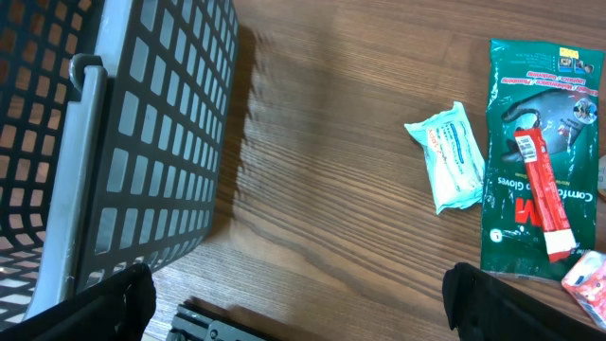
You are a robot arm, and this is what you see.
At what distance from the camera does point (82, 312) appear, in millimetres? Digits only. 66
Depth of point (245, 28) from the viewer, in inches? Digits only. 18.1
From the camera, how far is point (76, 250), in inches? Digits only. 5.8
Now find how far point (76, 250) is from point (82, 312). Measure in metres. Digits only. 0.103
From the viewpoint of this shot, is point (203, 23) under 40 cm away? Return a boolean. True
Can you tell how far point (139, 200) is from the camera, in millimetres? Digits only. 215
